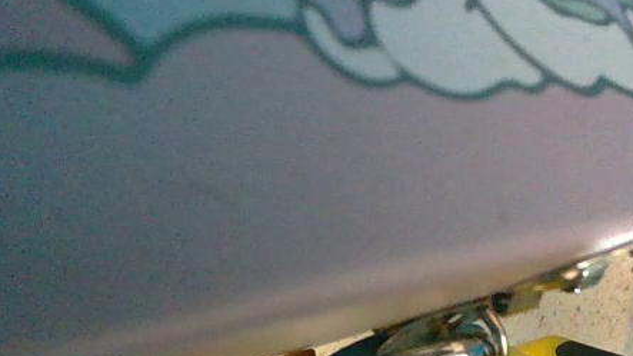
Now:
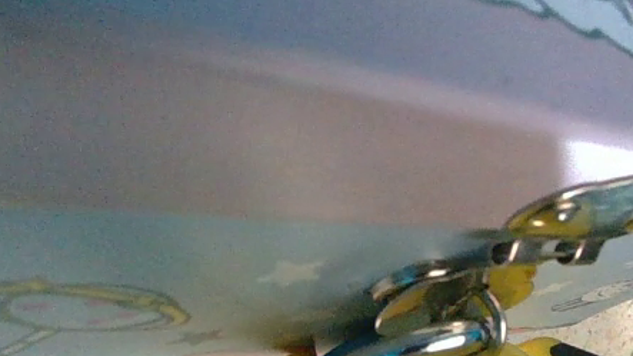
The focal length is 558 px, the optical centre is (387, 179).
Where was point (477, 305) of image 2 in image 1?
moved
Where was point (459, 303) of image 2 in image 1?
moved
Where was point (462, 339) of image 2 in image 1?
moved
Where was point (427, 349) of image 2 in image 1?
moved
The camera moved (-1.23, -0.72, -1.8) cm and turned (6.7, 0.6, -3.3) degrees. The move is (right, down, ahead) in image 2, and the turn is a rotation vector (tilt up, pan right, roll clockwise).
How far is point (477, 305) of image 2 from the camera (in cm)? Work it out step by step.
In image 1: it moved, so can't triangulate
Depth ≈ 6.9 cm
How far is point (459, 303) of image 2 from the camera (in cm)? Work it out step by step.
In image 1: it moved, so can't triangulate
Depth ≈ 6.8 cm
